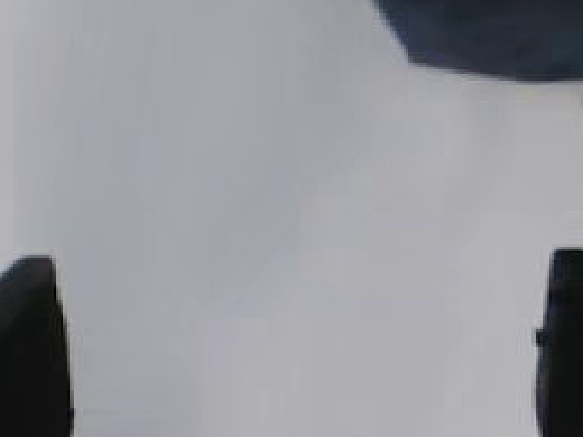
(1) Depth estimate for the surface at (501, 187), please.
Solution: about 24.9 centimeters
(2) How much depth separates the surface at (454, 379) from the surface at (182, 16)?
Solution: about 5.0 centimeters
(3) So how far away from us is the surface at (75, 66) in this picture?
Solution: about 31.5 centimeters
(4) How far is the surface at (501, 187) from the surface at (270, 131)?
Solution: about 6.3 centimeters
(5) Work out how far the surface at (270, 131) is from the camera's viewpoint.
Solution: about 28.0 centimeters
